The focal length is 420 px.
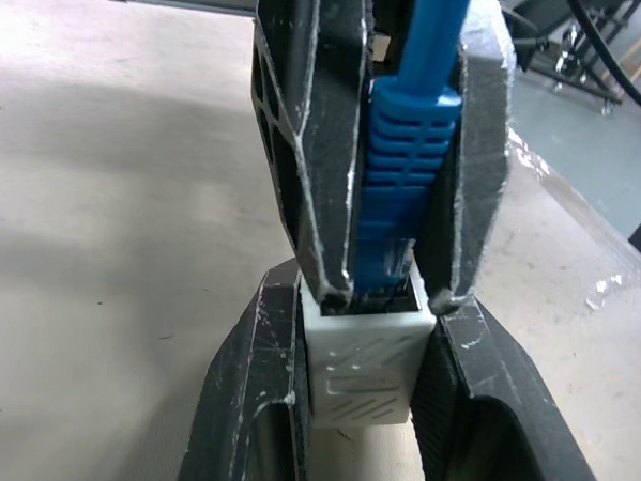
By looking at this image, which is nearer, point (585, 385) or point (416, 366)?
point (416, 366)

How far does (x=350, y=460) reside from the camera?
0.08m

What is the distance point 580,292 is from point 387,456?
3.80 inches

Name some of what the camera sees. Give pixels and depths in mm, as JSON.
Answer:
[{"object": "white coupler", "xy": [361, 360], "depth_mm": 71}]

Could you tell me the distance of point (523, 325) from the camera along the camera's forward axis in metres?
0.12

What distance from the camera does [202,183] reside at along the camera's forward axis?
0.426 feet

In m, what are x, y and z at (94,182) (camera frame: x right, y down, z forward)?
(-0.064, -0.017, 0.118)

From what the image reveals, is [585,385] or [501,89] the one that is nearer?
[501,89]

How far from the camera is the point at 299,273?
8.0 centimetres

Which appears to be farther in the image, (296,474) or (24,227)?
(24,227)

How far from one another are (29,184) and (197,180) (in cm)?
4.5

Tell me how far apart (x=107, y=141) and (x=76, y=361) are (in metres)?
0.08

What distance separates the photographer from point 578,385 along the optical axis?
0.11m

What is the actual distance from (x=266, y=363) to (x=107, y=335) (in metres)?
0.04

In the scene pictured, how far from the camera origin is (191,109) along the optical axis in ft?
0.53

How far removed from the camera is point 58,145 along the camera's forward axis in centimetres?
12.6

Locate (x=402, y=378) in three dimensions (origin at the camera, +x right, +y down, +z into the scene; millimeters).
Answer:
(15, 25, 75)

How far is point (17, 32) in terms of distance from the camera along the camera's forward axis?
0.17 meters
